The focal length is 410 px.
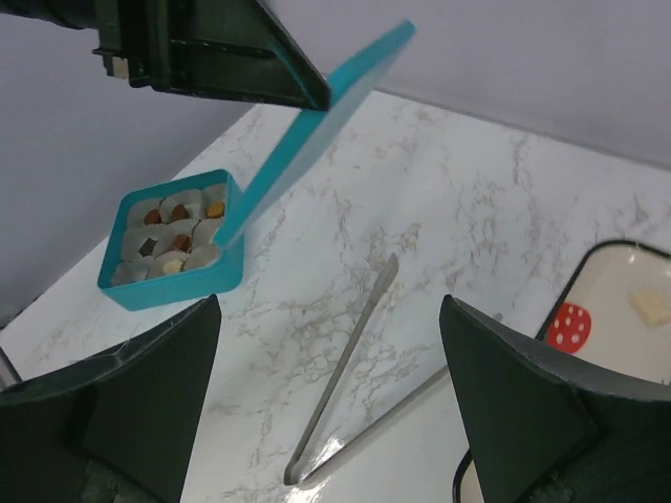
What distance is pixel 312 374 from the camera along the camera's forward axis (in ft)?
1.518

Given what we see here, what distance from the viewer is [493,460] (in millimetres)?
102

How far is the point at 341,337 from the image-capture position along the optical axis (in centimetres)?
48.0

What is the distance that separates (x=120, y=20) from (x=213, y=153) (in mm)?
585

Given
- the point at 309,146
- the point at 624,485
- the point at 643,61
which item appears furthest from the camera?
the point at 643,61

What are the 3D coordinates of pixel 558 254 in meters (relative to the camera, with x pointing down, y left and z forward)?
(0.002, -0.264, 0.478)

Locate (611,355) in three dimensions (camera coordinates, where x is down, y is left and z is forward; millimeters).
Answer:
(102, -274, 400)

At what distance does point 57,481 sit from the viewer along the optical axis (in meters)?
0.065

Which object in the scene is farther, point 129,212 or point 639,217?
point 129,212

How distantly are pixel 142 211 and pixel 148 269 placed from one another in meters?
0.120

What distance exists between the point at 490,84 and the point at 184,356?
0.625m

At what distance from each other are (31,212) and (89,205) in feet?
0.278

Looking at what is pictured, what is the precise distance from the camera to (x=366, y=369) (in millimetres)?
452

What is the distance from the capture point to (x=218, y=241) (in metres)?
0.316

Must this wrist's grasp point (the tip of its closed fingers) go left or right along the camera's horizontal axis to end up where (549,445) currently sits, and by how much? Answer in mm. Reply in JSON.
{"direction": "right", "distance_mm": 42}

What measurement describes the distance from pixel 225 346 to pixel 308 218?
0.213 metres

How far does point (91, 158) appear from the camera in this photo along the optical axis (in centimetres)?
67.3

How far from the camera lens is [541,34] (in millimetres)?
507

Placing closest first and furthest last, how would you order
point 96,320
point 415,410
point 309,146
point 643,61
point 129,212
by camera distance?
point 309,146, point 415,410, point 643,61, point 96,320, point 129,212

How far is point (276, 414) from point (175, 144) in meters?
0.557

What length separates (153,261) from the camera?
0.581 meters

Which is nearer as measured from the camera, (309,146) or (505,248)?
(309,146)

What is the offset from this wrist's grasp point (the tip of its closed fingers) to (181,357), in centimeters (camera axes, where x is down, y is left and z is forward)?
(0.8, 4.0, -3.7)

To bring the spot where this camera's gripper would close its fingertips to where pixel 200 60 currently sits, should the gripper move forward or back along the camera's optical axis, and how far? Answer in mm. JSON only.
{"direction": "forward", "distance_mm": 53}

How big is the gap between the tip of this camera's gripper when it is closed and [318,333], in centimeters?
35.0

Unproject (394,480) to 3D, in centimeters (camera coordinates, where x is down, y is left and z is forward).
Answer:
(21.6, -5.8, 38.4)

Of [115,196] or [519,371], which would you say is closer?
[519,371]
